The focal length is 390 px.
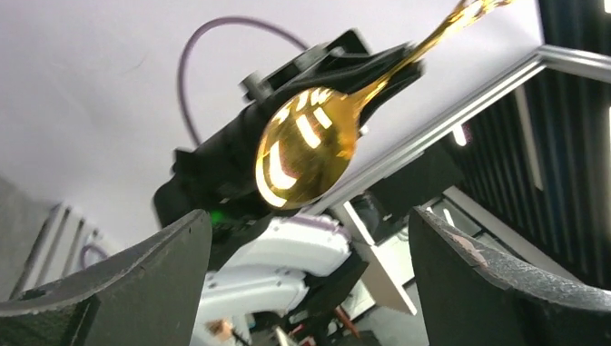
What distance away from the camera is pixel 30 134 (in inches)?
22.88

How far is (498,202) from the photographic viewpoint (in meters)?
3.874

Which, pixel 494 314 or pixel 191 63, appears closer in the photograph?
pixel 494 314

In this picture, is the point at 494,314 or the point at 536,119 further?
the point at 536,119

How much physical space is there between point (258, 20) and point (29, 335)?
61.1 cm

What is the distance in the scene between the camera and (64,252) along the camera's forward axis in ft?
1.914

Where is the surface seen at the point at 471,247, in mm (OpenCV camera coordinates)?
(44, 20, 102)

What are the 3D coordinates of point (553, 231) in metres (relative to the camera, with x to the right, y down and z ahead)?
(2.188, 0.513, 3.403)

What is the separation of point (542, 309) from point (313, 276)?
45.2cm

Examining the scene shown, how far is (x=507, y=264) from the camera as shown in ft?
0.297

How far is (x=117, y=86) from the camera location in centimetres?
59.0

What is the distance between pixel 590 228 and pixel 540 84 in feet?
4.112

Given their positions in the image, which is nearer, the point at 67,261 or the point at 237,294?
the point at 237,294

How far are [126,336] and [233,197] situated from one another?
0.245 m

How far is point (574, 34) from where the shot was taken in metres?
2.110

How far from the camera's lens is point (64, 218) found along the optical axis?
62.9 centimetres

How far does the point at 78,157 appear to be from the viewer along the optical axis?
0.619 m

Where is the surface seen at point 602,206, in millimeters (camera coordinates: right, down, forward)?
(2129, 241, 2749)

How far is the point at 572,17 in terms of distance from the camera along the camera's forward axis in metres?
2.075

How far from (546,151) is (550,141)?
11.5 cm

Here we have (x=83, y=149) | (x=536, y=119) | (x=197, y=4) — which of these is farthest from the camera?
(x=536, y=119)

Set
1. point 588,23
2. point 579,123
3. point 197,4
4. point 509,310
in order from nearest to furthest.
point 509,310 < point 197,4 < point 588,23 < point 579,123
